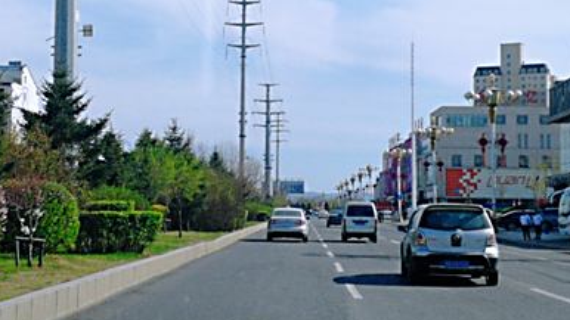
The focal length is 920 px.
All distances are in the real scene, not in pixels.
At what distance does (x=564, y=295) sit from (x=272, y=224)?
25131 millimetres

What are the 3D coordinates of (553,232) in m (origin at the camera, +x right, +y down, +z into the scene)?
(17.31, 4.66, 60.96)

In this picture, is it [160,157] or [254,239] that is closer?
[254,239]

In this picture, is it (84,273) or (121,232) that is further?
(121,232)

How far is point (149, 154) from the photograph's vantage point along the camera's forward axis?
5456 centimetres

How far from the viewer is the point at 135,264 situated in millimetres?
19083

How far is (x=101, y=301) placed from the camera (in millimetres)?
14927

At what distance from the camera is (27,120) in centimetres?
4748

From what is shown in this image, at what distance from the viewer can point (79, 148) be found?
49.2m

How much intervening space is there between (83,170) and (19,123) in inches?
163

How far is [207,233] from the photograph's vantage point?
157 ft

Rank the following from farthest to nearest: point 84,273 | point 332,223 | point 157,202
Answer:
point 332,223
point 157,202
point 84,273

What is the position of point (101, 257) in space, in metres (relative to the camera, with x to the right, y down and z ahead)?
(-4.58, 2.43, 22.63)

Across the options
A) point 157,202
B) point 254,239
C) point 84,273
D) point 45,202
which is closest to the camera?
point 84,273

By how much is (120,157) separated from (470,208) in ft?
121

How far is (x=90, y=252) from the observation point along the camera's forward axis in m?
24.3

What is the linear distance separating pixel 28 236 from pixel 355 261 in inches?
391

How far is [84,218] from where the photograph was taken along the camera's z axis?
24402 mm

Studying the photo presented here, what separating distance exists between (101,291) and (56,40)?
73.0 feet

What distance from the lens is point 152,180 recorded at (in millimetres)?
51622

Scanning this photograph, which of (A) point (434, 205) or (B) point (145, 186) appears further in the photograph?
(B) point (145, 186)

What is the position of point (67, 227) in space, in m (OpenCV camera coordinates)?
(-5.47, 1.71, 22.74)

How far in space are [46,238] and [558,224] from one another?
38.7 metres
